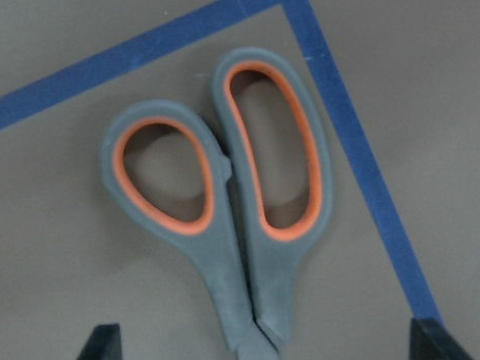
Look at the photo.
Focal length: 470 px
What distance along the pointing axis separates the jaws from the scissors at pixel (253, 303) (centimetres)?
Around 0.8 centimetres to go.
